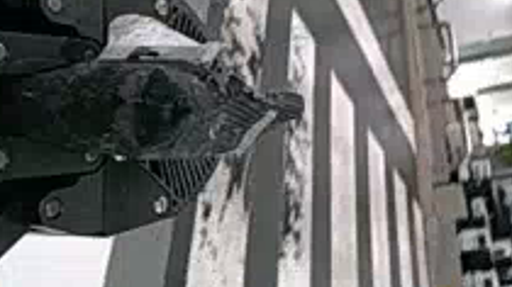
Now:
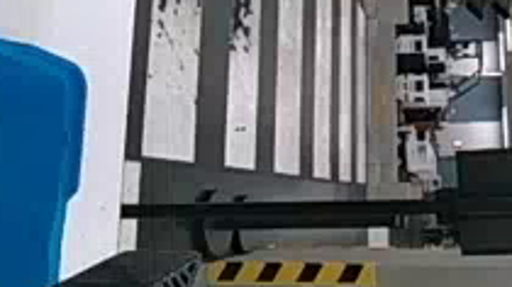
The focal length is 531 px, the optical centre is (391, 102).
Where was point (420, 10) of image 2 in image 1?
[478, 203]
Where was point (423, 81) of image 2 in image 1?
[491, 279]
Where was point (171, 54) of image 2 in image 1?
[214, 266]
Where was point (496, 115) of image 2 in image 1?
out of view
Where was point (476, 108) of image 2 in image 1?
out of view
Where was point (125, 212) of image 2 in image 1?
out of view
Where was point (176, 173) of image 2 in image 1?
out of view
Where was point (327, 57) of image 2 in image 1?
[386, 259]
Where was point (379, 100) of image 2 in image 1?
out of view
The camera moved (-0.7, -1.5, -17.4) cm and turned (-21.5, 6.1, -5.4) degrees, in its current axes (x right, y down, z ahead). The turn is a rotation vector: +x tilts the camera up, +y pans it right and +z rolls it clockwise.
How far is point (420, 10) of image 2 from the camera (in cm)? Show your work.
Match in image 1: (478, 203)
Lens distortion: small
Corrected for the turn = (478, 203) rotated by (21.5, -6.1, 5.4) degrees = (420, 7)
Disparity in y = 7 - 10 = -3 px, too small to triangulate
Depth by eye ≈ 1004.1 cm
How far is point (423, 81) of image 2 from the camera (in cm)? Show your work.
Match in image 1: (491, 279)
Lens distortion: small
Corrected for the turn = (491, 279) rotated by (21.5, -6.1, 5.4) degrees = (422, 78)
Disparity in y = 78 - 81 = -3 px, too small to triangulate
Depth by eye ≈ 1027.5 cm
